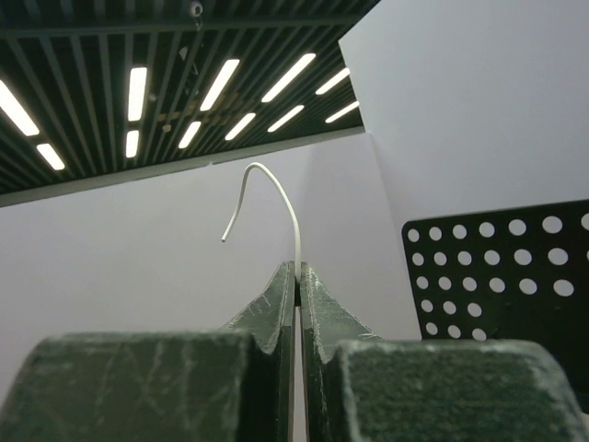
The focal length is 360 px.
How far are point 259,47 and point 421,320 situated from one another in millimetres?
2859

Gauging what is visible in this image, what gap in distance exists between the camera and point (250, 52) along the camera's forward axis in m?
2.992

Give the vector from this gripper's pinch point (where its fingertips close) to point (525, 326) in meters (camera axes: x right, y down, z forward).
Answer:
(0.329, 0.128, 0.374)

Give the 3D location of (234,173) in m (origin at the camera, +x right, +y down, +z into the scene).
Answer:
(-0.164, -0.129, 0.881)

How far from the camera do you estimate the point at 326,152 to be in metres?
1.000

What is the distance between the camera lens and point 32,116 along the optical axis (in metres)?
2.996

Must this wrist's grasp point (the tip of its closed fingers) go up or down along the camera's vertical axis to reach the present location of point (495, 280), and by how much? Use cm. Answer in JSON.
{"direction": "down", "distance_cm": 6.4}

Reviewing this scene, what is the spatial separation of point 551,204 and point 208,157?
17.430ft

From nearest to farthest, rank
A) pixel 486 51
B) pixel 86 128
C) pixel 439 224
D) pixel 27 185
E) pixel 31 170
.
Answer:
pixel 439 224 → pixel 486 51 → pixel 86 128 → pixel 31 170 → pixel 27 185

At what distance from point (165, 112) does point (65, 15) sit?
6.039ft

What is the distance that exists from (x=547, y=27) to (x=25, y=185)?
16.817 feet

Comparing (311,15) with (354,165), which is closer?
(354,165)

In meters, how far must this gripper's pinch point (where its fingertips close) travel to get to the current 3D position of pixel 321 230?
0.831

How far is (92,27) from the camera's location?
6.403 ft

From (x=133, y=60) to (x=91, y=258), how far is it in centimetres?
233.3

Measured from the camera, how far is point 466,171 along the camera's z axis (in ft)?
2.643

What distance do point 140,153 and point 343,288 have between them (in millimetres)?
4296

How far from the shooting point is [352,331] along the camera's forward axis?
0.262 ft

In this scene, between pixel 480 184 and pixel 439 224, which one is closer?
pixel 439 224

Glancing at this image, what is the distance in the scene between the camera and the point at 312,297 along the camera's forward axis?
0.101 m

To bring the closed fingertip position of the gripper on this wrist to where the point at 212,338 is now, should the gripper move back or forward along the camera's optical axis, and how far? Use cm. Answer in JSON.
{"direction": "back", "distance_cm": 11.6}

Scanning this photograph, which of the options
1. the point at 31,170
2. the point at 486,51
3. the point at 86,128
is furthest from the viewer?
the point at 31,170

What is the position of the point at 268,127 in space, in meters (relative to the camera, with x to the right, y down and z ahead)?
(-0.449, -1.325, 4.849)

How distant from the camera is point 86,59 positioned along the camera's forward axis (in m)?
2.372

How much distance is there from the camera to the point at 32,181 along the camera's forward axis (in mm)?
4129

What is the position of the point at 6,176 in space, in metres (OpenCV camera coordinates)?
(-3.104, -0.528, 3.763)

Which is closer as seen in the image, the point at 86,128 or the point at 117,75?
the point at 117,75
